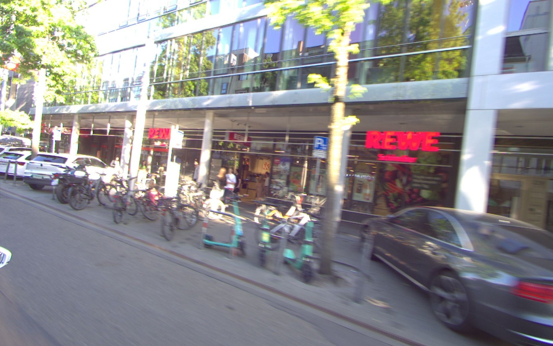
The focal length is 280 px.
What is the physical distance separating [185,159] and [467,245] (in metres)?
16.6

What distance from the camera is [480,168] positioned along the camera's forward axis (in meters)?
7.04

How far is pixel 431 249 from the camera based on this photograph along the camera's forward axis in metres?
4.35

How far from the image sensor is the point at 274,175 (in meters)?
17.9

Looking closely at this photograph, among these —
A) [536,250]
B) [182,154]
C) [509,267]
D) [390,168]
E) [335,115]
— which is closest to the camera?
[509,267]

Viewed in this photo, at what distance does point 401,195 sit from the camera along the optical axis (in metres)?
11.3

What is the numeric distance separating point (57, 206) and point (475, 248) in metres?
10.9

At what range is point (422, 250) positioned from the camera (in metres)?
4.52

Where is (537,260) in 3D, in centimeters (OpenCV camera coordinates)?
(301, 88, 329)

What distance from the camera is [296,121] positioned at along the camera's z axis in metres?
11.9

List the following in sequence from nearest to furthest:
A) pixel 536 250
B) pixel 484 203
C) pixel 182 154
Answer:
pixel 536 250, pixel 484 203, pixel 182 154

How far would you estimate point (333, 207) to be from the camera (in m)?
5.35

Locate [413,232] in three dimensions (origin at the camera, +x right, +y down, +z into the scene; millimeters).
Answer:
(2382, 866, 4976)

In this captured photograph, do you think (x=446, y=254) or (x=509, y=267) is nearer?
(x=509, y=267)

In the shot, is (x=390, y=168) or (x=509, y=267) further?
(x=390, y=168)

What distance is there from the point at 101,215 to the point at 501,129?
12.6 meters

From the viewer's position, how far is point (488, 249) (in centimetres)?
355

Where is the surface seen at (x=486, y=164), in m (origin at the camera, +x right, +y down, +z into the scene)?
(5.13, -0.39, 6.98)

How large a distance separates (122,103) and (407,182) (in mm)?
15042

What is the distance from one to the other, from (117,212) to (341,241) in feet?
20.7

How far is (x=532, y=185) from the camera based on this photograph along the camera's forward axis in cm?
928

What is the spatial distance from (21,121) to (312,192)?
524 inches

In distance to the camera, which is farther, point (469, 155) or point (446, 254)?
point (469, 155)
